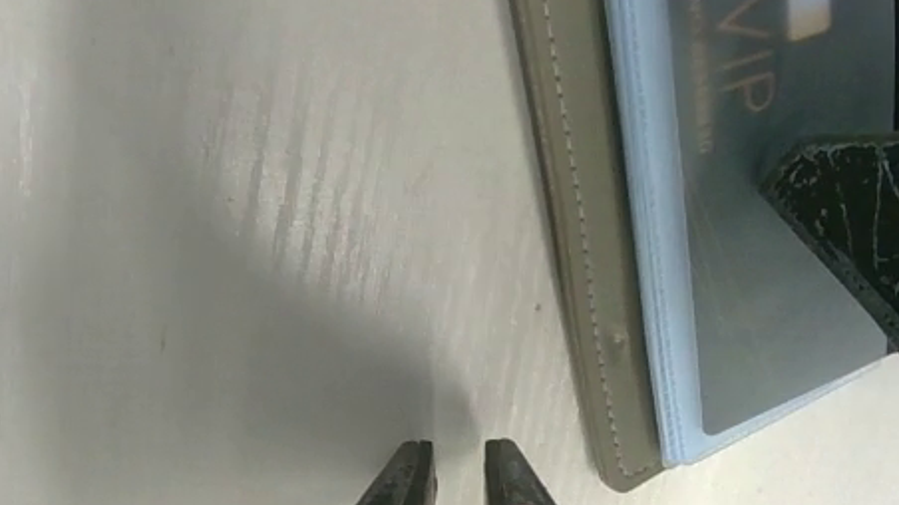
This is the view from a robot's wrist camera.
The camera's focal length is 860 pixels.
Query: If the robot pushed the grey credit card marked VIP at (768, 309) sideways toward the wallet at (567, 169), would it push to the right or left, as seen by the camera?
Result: Left
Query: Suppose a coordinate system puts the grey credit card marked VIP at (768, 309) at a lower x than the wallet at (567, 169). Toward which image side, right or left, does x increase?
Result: Left
